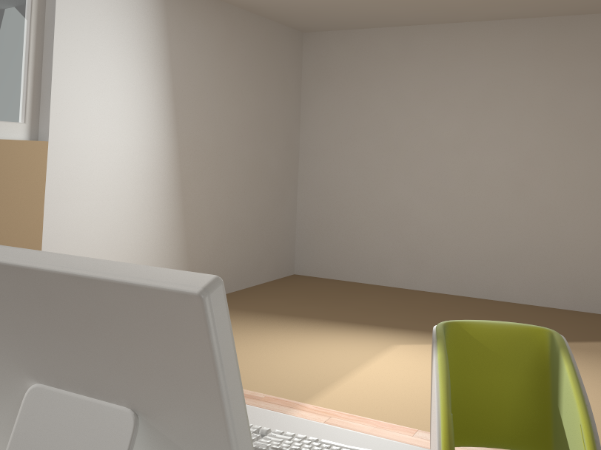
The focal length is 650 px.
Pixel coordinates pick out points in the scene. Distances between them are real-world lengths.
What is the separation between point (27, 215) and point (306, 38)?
3.83 meters

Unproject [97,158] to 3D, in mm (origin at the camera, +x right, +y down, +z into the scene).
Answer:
(-1410, -464, 4549)

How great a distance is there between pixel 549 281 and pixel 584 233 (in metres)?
0.54

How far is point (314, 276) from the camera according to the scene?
23.2ft

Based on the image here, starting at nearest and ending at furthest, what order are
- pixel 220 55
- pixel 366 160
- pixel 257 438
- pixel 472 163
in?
1. pixel 257 438
2. pixel 220 55
3. pixel 472 163
4. pixel 366 160

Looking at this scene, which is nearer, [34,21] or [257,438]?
[257,438]

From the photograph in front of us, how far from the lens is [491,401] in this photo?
1.86 m

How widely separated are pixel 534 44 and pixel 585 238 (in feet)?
5.90

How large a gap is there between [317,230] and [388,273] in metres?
0.88

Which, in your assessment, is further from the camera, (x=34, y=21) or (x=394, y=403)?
(x=34, y=21)

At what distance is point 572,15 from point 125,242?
4287 millimetres

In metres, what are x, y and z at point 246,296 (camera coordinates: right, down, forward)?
(-0.48, 0.63, 6.01)

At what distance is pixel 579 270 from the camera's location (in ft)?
19.0

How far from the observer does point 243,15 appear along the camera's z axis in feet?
19.4

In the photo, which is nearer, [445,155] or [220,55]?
[220,55]

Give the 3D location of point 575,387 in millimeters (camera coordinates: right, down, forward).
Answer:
(665, 389, 1631)

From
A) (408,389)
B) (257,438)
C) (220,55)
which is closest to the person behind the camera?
(257,438)

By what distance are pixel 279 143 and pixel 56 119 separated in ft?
9.24

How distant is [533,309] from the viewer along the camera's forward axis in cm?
582

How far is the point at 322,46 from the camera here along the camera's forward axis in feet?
22.4

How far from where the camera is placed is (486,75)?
6006 mm

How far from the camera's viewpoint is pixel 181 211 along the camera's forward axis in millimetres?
5420

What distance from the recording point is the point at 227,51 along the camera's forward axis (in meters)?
5.74
